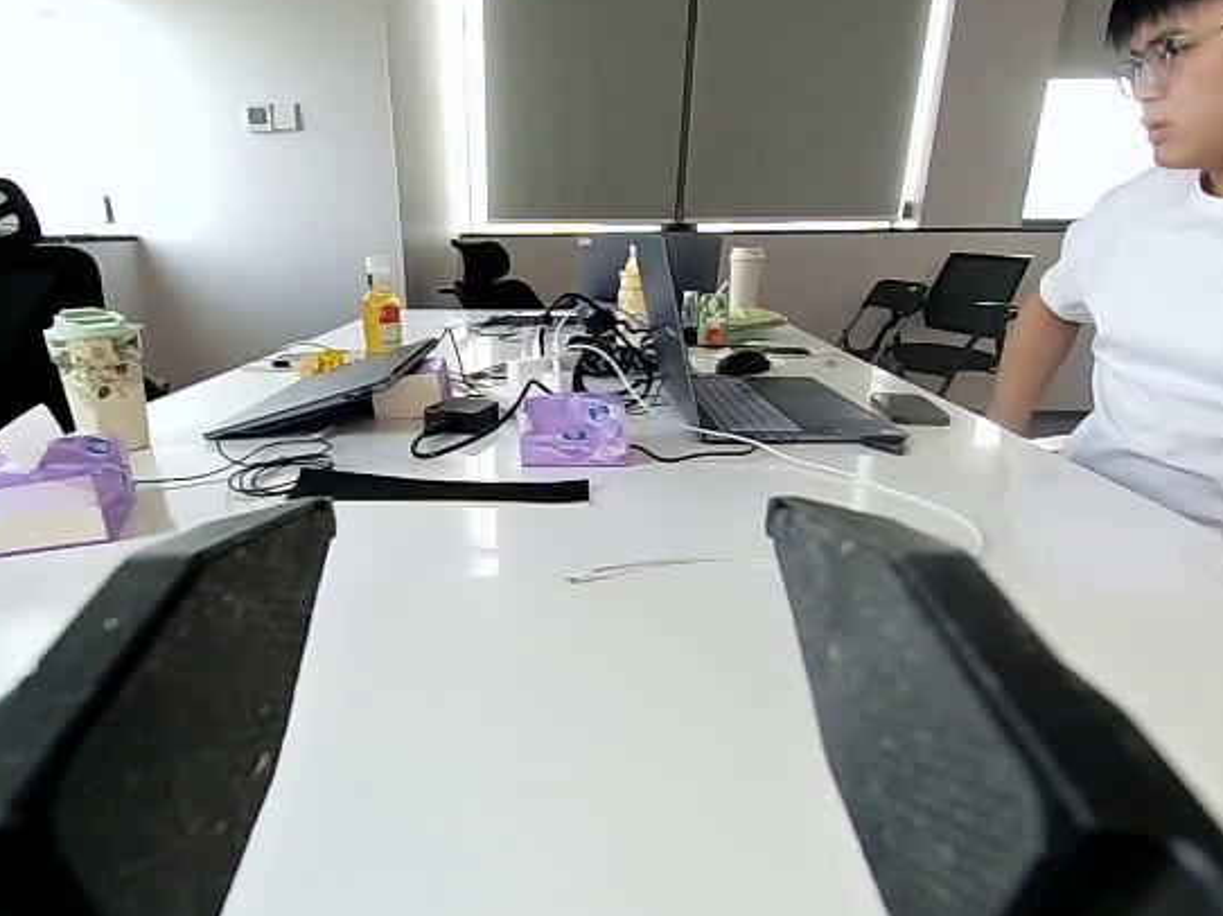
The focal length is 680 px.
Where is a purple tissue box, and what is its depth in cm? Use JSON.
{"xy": [71, 499], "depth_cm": 53.0}
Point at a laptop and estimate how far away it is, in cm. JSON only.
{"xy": [766, 409], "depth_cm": 90.6}
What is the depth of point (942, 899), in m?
0.061
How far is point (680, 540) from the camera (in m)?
0.554
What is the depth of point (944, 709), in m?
0.061
